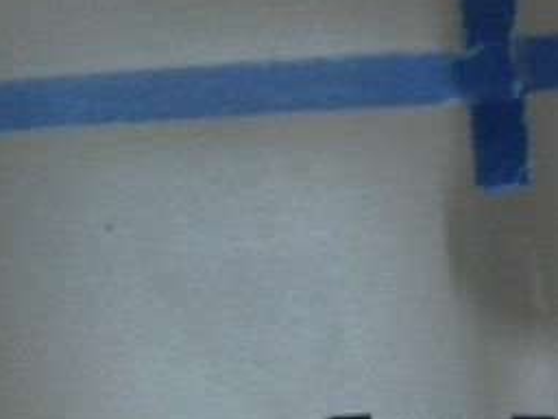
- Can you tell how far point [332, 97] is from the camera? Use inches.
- 7.2 in.
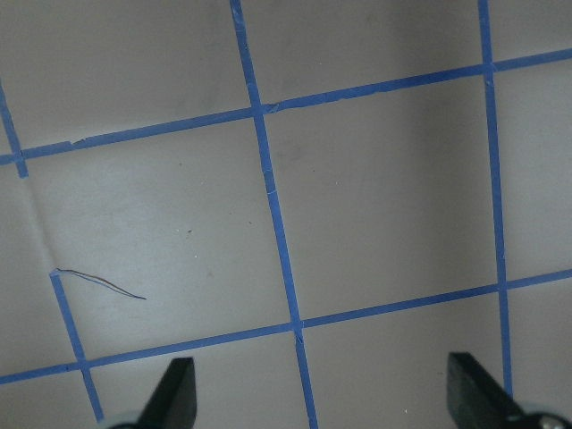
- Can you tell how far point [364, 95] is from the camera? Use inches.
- 16.6 in.
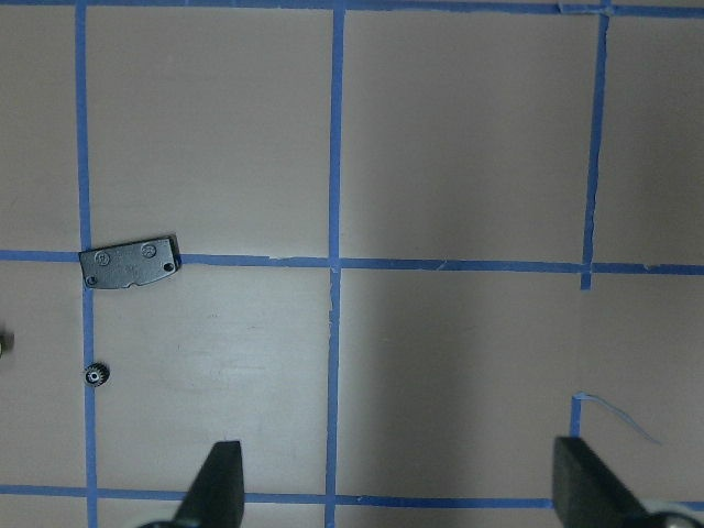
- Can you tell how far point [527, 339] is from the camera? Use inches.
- 19.6 in.
